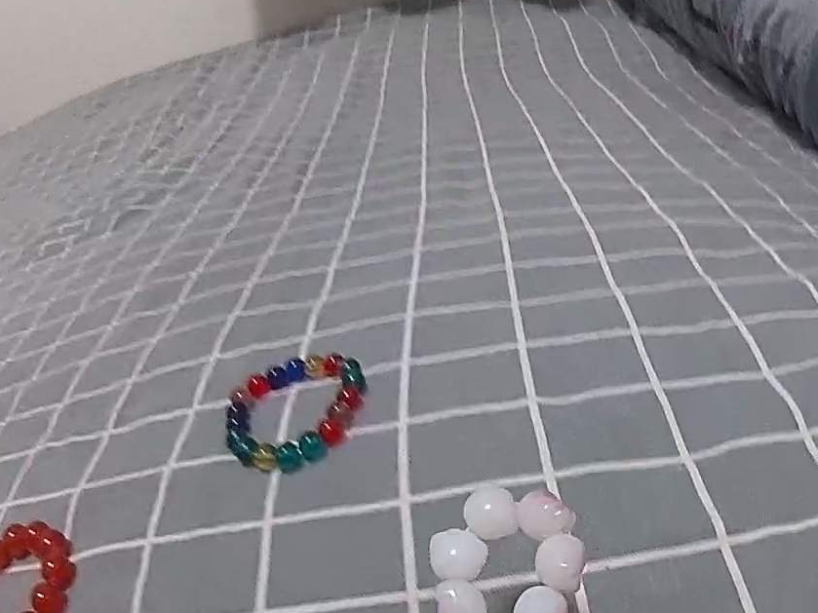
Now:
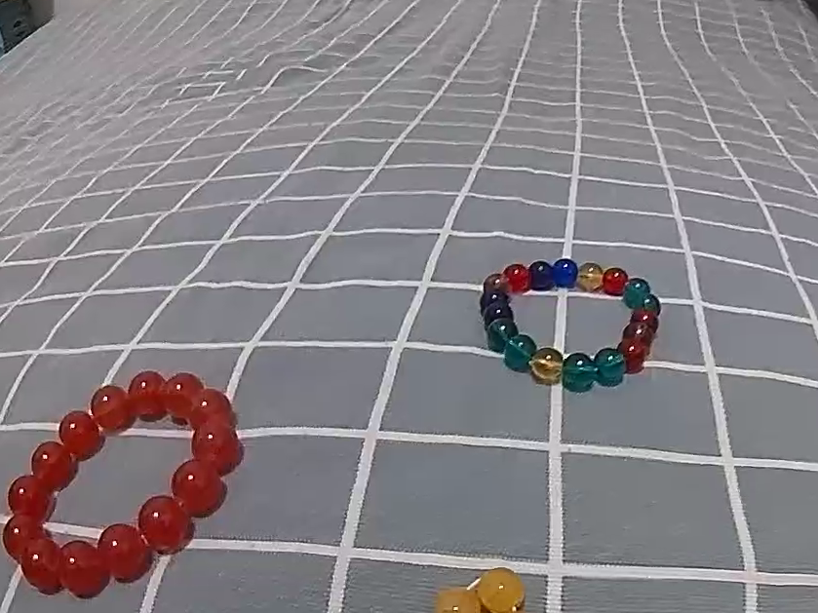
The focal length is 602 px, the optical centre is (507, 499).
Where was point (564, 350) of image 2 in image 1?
[282, 440]
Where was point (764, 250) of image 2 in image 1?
[495, 288]
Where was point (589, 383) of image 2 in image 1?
[298, 463]
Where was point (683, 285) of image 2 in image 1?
[401, 348]
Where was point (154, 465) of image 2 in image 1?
[22, 591]
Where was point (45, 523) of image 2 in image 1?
out of view
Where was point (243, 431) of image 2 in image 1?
[75, 555]
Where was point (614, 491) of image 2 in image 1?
[308, 547]
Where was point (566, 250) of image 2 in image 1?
[303, 348]
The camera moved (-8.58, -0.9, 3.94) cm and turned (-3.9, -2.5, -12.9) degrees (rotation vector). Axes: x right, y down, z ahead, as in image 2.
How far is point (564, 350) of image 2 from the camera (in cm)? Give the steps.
In image 1: (282, 440)
Lens distortion: too large to triangulate
Depth by eye ~ 18.4 cm
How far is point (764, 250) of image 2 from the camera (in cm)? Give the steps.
In image 1: (495, 288)
Lens distortion: too large to triangulate
Depth by eye ~ 23.6 cm
